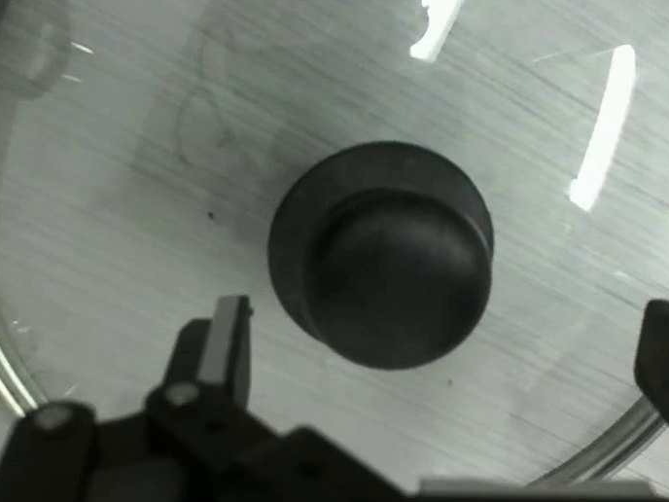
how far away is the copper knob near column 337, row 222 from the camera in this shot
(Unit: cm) Not in view.
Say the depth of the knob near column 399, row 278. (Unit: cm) 16.8 cm.
